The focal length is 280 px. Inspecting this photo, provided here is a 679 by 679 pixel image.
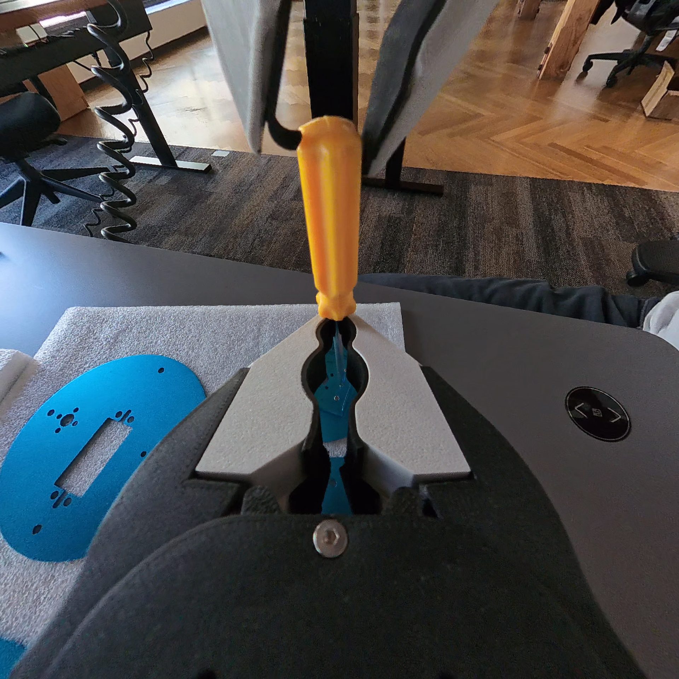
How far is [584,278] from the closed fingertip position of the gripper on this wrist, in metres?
1.472

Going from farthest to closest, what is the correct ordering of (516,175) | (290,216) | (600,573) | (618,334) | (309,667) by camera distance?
(516,175), (290,216), (618,334), (600,573), (309,667)

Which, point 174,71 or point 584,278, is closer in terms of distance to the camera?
point 584,278

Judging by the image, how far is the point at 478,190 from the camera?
1.568 metres

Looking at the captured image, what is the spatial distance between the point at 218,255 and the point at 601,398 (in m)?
1.448

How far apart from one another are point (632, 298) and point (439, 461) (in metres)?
0.484

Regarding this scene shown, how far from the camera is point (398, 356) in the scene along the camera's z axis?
101mm

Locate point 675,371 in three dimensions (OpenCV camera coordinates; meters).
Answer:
(0.224, 0.021, 0.190)

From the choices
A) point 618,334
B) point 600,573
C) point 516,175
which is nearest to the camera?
point 600,573

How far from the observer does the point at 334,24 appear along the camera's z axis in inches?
16.74

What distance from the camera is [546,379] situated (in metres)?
0.191

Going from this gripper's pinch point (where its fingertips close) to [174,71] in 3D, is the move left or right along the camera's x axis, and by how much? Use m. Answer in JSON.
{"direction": "left", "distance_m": 1.724}

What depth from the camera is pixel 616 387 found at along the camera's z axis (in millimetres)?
186

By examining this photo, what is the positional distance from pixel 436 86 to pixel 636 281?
1598 mm

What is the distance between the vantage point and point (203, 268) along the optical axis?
0.269 m

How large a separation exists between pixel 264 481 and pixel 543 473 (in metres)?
0.168

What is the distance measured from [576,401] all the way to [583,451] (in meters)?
0.032

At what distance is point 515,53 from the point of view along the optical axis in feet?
9.385

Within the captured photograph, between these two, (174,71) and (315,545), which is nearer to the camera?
(315,545)

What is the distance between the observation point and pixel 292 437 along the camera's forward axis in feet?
0.238

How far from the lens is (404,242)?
53.30 inches

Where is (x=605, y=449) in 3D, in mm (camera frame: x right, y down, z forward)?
(155, 64, 166)

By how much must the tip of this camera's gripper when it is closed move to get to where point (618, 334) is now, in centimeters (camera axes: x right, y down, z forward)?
(20.4, 1.1, 5.4)

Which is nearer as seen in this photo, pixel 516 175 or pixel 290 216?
pixel 290 216

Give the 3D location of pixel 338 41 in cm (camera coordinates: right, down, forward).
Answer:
(-0.1, -45.4, 43.4)

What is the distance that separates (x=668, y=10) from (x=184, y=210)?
332.0 cm

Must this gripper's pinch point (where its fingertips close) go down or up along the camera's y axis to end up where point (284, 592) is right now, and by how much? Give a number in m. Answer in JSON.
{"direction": "down", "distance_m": 0.053}
